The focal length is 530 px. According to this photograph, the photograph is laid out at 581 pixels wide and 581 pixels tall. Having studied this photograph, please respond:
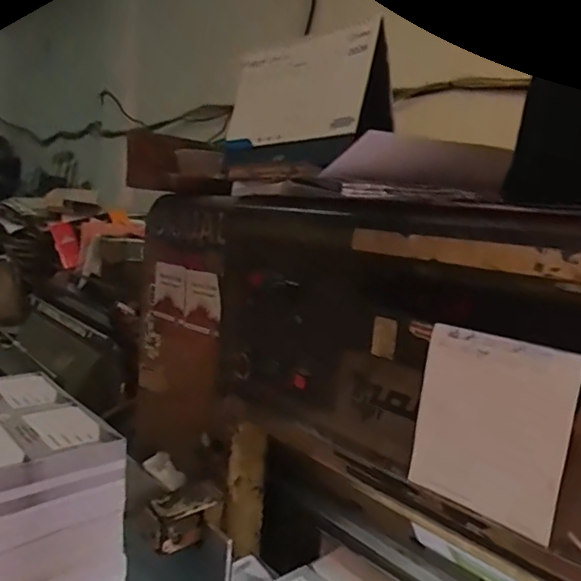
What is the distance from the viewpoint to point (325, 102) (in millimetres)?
687

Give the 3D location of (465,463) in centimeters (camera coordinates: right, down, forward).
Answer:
(14.9, 14.7, 45.1)

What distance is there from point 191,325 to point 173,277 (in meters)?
0.087

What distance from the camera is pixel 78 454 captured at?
2.064 ft

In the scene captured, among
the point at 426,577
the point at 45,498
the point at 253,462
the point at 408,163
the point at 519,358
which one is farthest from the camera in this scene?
the point at 253,462

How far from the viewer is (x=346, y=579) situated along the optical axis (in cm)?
85.8

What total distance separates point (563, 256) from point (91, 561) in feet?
2.098

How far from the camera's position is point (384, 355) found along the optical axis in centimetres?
52.9

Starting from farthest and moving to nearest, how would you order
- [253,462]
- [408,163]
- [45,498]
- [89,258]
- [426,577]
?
[89,258], [253,462], [426,577], [45,498], [408,163]

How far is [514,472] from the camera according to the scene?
42.1 centimetres

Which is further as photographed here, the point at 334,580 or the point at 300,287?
the point at 334,580

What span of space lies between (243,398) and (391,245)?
11.70 inches

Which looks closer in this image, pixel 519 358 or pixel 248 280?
pixel 519 358

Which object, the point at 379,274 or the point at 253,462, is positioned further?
the point at 253,462

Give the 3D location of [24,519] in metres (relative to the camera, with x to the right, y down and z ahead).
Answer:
(-0.302, 0.259, 0.600)

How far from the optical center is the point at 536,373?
1.348 ft

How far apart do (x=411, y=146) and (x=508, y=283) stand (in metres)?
0.163

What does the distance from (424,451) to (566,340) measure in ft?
0.519

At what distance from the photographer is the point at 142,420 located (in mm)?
1055

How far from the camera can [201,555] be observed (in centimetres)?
79.0

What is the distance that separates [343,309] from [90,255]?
1833 mm

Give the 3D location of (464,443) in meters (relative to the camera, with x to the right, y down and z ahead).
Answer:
(0.147, 0.129, 0.449)

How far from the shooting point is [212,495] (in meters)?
0.810
